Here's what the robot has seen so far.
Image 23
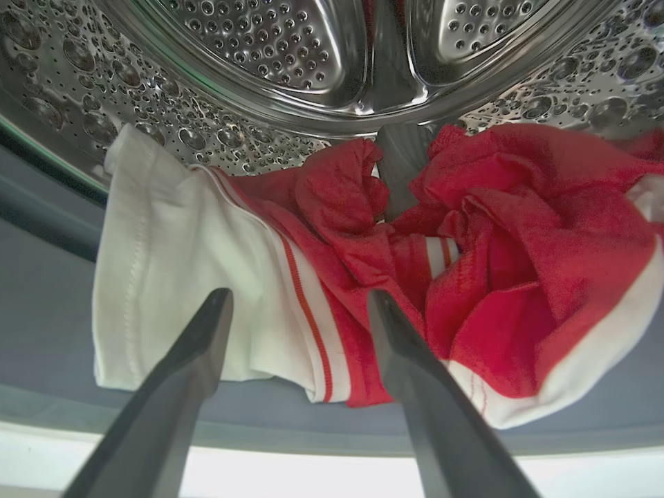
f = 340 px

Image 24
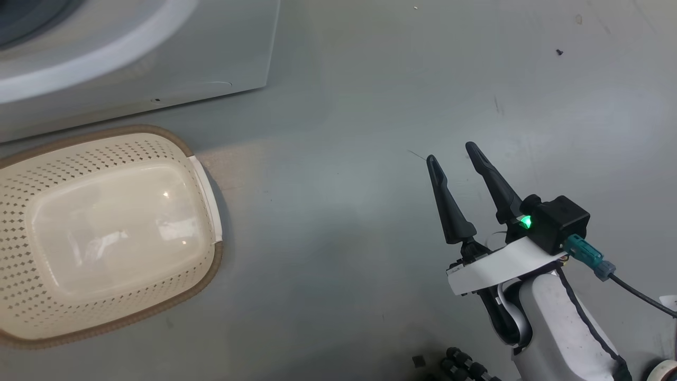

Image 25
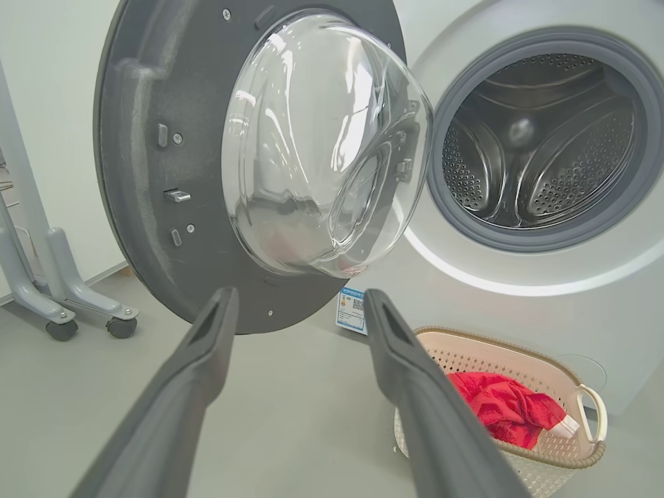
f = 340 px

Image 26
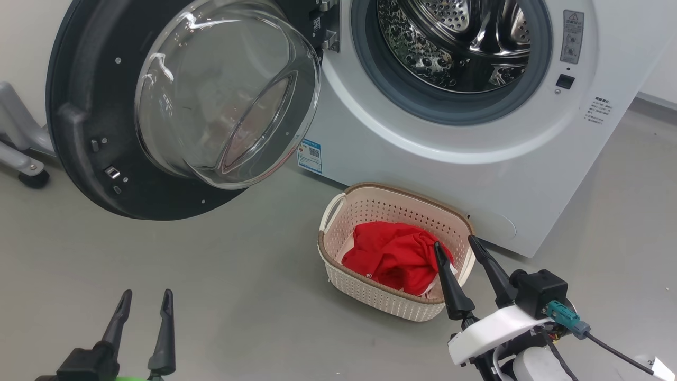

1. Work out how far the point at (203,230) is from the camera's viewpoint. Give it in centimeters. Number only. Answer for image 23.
13
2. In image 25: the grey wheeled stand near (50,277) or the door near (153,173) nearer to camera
door
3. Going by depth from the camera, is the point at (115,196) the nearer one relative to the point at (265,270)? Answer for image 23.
yes
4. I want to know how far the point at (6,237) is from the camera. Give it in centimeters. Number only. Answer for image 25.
61
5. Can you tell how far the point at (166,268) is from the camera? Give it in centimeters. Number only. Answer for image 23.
11
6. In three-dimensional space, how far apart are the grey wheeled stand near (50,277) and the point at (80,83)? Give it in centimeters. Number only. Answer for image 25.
41
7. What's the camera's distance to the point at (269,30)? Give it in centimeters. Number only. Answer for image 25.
26
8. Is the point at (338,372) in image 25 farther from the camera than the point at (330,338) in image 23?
yes
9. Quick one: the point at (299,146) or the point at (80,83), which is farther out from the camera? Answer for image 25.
point at (80,83)
